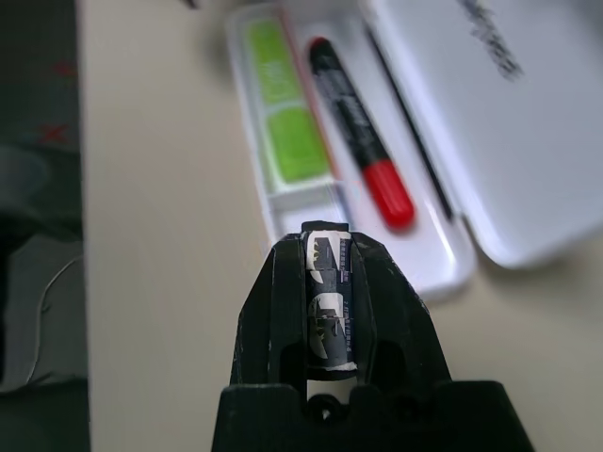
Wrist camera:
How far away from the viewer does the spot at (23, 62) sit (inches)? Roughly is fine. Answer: 50 in
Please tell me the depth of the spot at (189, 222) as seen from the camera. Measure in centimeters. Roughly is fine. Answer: 18 cm
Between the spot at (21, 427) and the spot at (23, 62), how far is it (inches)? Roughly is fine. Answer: 57 in
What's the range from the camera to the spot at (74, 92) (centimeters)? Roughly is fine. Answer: 122 cm
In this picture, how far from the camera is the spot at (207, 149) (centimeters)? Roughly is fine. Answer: 20 cm
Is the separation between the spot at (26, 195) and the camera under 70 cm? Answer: Yes
